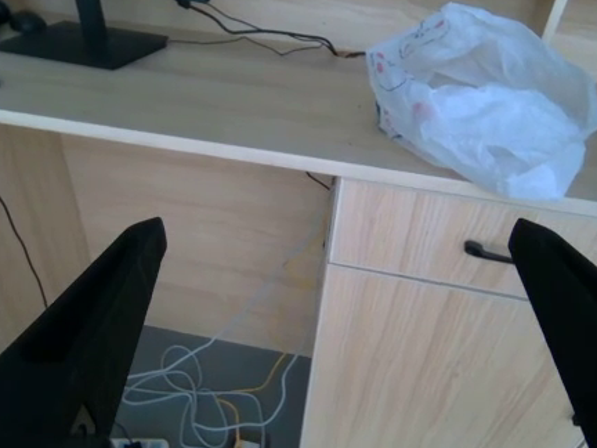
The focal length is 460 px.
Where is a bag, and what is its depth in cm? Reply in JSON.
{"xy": [489, 96], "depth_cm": 44.3}
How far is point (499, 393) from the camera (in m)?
0.686
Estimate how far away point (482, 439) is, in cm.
75.9
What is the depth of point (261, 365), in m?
1.383
